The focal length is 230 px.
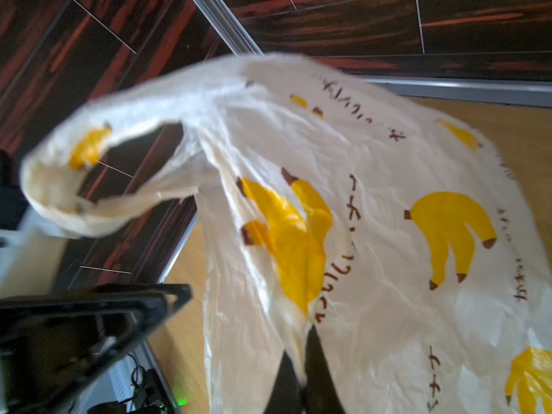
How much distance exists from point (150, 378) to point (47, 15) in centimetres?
67.5

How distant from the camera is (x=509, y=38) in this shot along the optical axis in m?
0.278

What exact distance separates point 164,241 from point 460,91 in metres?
0.789

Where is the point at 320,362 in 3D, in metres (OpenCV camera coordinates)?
(0.014, 0.046, 0.073)

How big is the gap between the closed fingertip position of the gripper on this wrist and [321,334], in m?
0.064

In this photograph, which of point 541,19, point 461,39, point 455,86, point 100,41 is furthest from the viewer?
point 100,41

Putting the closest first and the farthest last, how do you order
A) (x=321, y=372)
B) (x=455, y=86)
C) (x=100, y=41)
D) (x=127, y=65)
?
(x=321, y=372)
(x=455, y=86)
(x=100, y=41)
(x=127, y=65)

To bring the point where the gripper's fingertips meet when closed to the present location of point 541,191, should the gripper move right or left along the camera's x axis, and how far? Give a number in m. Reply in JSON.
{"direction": "right", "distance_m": 0.323}

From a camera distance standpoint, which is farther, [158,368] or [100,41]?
[158,368]

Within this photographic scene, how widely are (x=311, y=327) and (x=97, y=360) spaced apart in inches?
4.73

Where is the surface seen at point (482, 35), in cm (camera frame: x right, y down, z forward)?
(28.7, -22.3, 29.5)

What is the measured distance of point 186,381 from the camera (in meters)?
0.491

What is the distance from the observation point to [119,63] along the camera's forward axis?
51.9cm

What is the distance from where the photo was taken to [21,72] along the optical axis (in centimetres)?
44.4

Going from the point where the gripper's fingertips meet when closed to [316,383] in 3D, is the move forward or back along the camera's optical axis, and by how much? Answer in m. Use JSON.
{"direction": "back", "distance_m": 0.030}

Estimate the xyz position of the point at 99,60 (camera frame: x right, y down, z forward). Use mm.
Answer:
(-353, -276, 499)

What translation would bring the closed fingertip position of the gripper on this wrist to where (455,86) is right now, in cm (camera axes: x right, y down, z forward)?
(29.4, -24.0, 26.8)

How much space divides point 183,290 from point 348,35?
1.606 feet

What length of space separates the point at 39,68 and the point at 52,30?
0.066 meters

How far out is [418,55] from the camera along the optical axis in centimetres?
37.7

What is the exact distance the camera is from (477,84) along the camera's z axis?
34.3cm

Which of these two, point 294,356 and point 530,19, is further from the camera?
point 530,19

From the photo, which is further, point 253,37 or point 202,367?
point 253,37

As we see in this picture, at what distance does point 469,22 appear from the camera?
0.951ft

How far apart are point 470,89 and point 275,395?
0.481 metres

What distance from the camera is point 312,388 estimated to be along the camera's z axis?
64 millimetres

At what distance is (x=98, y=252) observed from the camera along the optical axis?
62.7 centimetres
